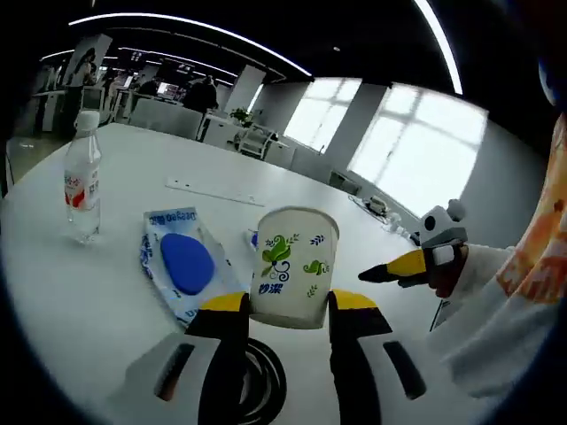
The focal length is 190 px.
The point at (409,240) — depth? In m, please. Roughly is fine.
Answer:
1.24
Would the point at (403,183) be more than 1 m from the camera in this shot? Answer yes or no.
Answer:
yes
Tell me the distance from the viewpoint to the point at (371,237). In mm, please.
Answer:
794
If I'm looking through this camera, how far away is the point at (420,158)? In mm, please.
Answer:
1952
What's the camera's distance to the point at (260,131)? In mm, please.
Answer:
3167
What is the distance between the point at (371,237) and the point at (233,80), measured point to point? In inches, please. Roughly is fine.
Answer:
241
